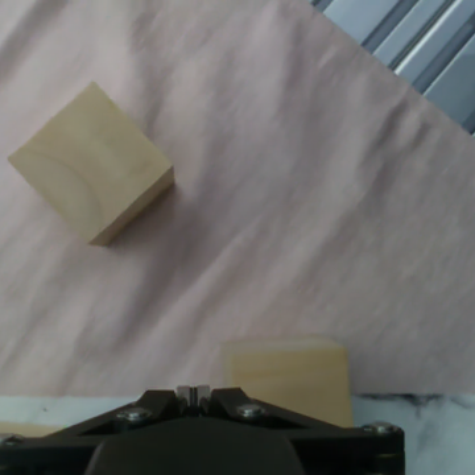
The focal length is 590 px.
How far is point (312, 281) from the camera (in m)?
0.363
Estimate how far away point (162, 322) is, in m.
0.358
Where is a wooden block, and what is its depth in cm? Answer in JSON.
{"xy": [90, 162], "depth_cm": 30.0}
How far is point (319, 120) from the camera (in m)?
0.366
